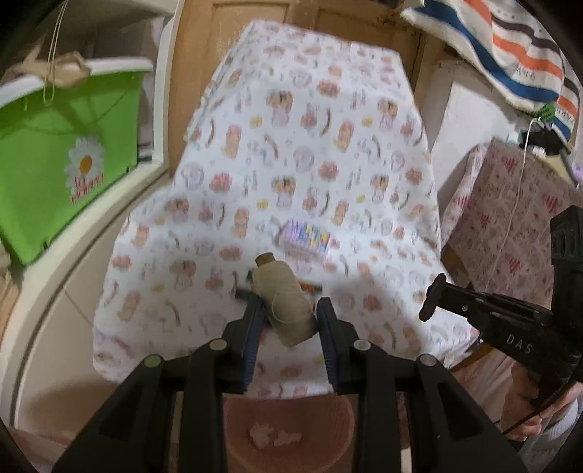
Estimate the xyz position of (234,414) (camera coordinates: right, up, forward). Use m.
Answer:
(-0.109, -0.331, 0.336)

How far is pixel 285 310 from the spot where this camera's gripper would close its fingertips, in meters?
0.020

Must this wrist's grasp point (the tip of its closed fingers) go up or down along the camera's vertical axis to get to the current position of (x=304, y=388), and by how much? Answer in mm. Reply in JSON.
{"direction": "down", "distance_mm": 117}

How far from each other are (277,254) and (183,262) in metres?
0.139

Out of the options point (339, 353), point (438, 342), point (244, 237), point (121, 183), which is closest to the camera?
point (339, 353)

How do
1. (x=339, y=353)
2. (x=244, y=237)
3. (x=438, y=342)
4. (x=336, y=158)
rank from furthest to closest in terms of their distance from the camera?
(x=244, y=237), (x=336, y=158), (x=438, y=342), (x=339, y=353)

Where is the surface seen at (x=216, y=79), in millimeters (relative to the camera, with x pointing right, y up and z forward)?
(-162, 371, 378)

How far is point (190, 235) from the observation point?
32.9 centimetres

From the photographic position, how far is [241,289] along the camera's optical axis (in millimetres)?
266

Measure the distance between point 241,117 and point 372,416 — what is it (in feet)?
1.099

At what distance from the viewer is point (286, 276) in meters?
0.124

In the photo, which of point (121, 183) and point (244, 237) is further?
point (121, 183)

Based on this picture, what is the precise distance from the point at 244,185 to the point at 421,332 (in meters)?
0.342

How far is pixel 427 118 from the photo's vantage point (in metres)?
0.455

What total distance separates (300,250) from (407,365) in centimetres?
26.7

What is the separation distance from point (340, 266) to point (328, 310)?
0.244 meters

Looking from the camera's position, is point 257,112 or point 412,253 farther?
point 412,253

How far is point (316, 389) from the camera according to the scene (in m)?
0.202

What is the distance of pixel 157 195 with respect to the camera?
30.6 centimetres

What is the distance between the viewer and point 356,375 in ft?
0.214

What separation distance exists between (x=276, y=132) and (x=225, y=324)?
0.873 ft

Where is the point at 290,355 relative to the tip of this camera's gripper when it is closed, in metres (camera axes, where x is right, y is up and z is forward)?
(0.002, -0.082, 0.086)

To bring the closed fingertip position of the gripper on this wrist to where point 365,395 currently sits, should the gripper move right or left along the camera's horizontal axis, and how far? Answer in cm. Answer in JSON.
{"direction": "right", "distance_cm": 2.2}

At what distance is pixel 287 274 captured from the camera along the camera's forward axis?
0.126 m

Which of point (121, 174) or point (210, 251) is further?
point (121, 174)

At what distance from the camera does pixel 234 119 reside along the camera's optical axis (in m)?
0.271

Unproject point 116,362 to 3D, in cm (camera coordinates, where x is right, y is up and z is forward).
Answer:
(-18.9, -12.8, 16.3)
